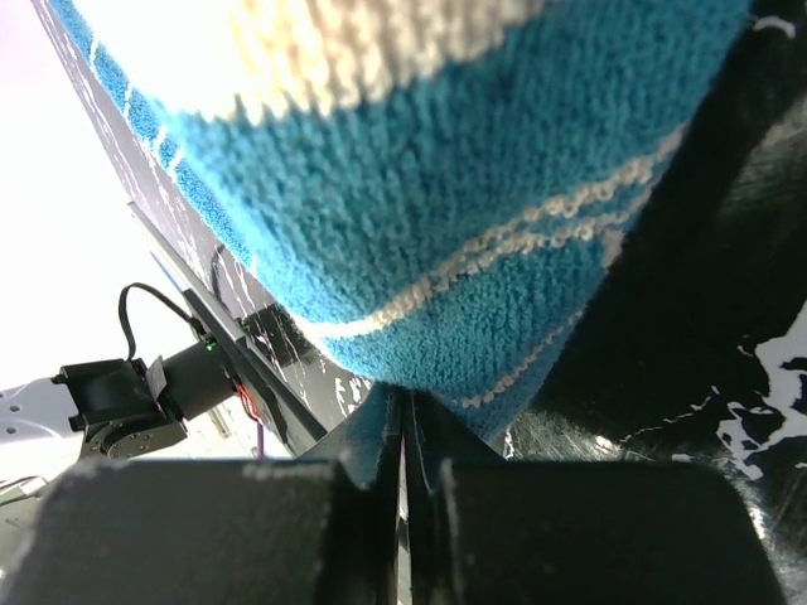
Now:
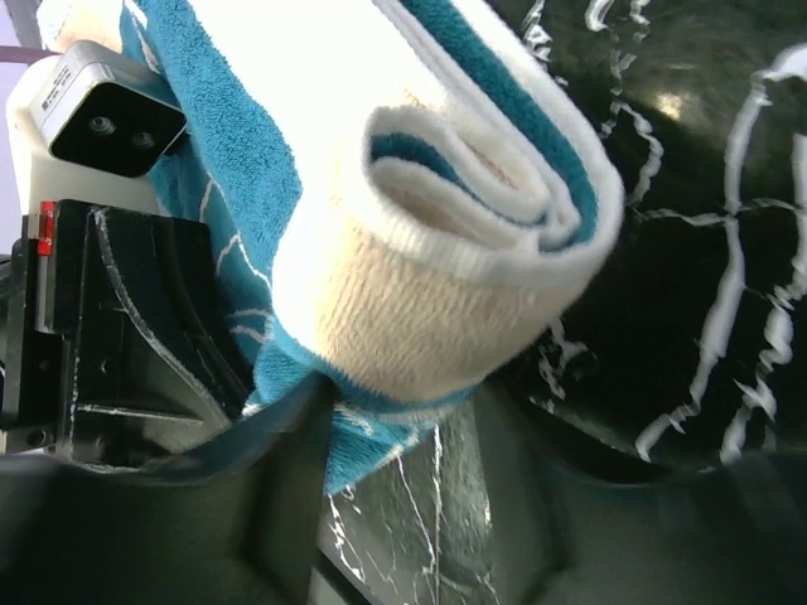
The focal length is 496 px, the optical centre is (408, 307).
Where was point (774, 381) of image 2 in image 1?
moved
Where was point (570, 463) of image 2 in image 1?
on the gripper
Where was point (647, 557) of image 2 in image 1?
on the gripper
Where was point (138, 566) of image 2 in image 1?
on the gripper
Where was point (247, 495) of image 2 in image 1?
on the gripper
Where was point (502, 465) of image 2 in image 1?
on the gripper
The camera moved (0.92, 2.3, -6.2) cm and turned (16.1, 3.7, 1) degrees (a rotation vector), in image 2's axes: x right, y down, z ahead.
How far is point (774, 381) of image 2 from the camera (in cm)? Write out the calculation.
Same point in image 1: it moved, so can't triangulate
Depth ≈ 9.3 cm
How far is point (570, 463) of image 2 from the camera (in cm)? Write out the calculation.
Same point in image 1: it moves with the camera, so can't triangulate
Depth ≈ 7.4 cm
